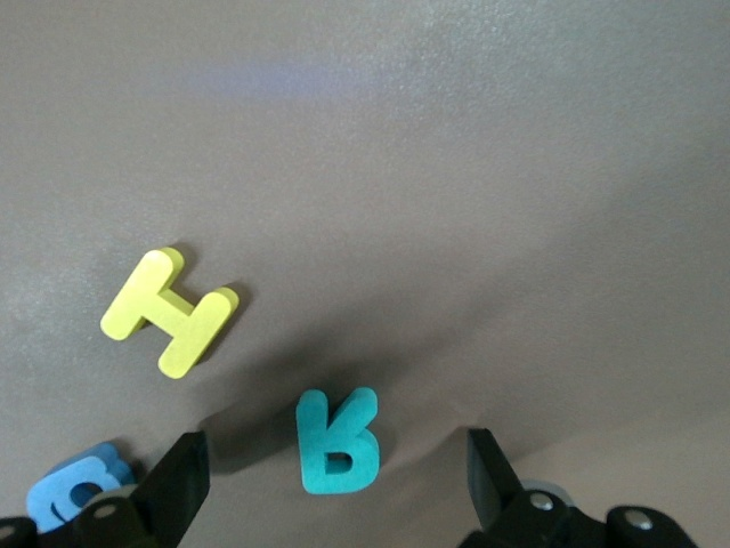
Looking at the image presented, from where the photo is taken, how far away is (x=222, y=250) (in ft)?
0.444

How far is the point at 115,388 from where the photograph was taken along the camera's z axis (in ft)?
0.477

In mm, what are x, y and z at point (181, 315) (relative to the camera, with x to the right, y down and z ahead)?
(-56, 12, 132)

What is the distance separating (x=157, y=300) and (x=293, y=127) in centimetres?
6.5

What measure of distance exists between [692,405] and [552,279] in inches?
2.66

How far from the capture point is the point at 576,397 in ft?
0.479

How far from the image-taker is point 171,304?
13.1 cm

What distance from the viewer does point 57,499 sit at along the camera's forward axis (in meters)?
0.145

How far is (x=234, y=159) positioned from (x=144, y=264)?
0.041m

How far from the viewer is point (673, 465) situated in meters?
0.152

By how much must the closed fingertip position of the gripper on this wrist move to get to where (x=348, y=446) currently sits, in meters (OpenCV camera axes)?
(0.005, -0.005, -0.022)

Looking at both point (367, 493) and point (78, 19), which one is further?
point (367, 493)

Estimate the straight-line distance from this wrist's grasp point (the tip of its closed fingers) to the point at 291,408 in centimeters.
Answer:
2.7

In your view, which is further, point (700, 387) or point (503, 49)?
point (700, 387)

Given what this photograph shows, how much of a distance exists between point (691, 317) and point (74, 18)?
0.204m

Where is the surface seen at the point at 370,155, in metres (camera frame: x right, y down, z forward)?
(0.001, -0.035, 0.129)

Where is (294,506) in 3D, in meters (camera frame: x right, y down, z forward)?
(-0.026, 0.081, 0.155)

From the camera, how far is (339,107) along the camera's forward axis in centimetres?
12.6

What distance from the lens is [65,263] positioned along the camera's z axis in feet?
0.447

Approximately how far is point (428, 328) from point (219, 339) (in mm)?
67

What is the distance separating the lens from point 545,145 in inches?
5.07

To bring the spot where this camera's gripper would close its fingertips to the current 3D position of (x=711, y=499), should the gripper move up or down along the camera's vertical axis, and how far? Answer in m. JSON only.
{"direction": "down", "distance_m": 0.019}

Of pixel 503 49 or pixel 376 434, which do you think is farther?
pixel 376 434

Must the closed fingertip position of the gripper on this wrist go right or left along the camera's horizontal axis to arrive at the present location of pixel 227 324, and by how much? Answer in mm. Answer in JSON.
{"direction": "left", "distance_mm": 34}

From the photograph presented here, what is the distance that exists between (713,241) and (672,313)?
0.025 metres
